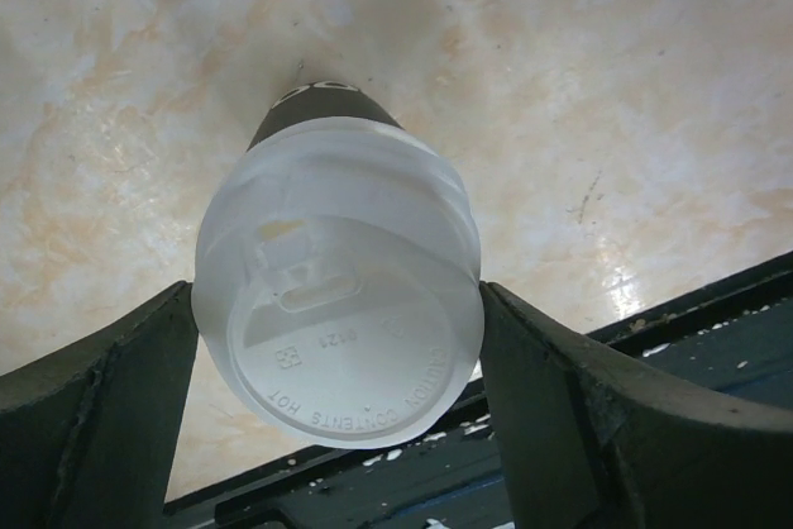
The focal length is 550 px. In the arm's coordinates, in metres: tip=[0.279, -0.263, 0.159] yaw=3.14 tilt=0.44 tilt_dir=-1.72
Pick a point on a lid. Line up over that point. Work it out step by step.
Lid: pixel (338, 289)
Spot straight below the gripper: (336, 296)
Gap right in the image ≈ -0.001 m
Gap up in the image ≈ 0.011 m
Image right, in the arm's axes = (cos(yaw), sin(yaw)) = (cos(3.14), sin(3.14)) = (-1.000, 0.002)
Image up, in the arm's axes = (-sin(yaw), cos(yaw)) = (-0.002, -1.000)
Move = gap right × image right + gap up × image up = -0.001 × (-1.000, 0.002) + 0.011 × (-0.002, -1.000) = (0.001, -0.011) m
Goal = tip + move = (0.279, -0.263) + (0.001, -0.011) = (0.280, -0.274) m
Distance to move = √(0.001² + (-0.011)²) = 0.011 m
Lined up already (within 0.02 m)? 0.011 < 0.02, so yes
